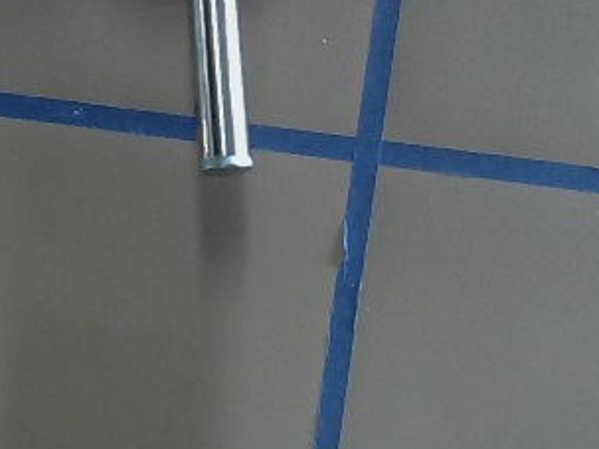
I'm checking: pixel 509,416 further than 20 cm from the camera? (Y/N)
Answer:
Y
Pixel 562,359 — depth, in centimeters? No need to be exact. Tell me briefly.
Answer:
Pixel 562,359 sits about 37 cm away.
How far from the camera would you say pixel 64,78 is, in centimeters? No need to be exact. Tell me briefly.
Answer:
It's 36 cm away.
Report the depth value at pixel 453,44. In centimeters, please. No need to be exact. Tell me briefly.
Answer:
Estimated at 36 cm.
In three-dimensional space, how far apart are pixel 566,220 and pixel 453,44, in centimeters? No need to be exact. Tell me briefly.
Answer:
My estimate is 8 cm.
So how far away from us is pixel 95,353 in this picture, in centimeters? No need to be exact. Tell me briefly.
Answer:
Looks like 37 cm.
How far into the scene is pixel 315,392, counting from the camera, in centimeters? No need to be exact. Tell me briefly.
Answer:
The depth is 37 cm.
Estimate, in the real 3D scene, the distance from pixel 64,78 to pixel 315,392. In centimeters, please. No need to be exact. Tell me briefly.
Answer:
They're about 16 cm apart.
